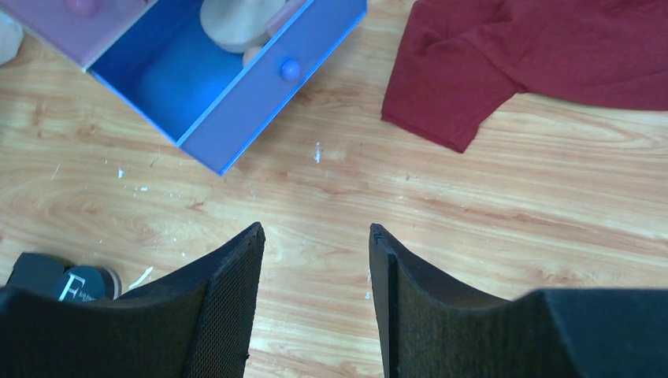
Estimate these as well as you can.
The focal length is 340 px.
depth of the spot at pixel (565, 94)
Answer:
The spot at pixel (565, 94) sits about 37.2 centimeters away.
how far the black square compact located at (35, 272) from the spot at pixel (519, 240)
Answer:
Approximately 53.1 centimeters.
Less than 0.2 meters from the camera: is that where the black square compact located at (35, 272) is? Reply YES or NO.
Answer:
NO
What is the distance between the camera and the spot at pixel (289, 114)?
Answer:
Approximately 41.8 centimeters.
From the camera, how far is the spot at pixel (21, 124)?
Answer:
Approximately 46.4 centimeters.
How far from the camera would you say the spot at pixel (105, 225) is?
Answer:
The spot at pixel (105, 225) sits about 40.8 centimeters away.
